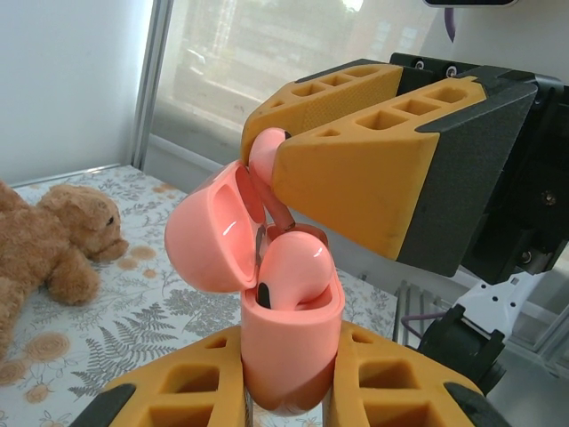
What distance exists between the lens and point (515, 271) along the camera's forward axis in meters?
0.127

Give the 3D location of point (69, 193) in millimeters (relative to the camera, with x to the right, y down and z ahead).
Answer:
(-296, -28, 487)

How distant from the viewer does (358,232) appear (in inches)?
3.61

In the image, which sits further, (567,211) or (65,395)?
(65,395)

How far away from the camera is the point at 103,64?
0.754 metres

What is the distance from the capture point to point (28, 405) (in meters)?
0.323

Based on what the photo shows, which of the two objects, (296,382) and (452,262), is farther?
(452,262)

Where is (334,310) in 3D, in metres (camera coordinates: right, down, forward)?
(0.010, 0.018, 0.067)

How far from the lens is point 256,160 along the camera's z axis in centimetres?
9.7

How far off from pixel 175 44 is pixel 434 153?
3.026ft

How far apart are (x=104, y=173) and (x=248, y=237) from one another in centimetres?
81.6

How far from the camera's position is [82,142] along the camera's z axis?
2.606 ft

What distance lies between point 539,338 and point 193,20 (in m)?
1.031

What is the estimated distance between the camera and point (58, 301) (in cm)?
43.5

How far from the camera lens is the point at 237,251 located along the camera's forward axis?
0.071 m

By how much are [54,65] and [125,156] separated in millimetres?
291
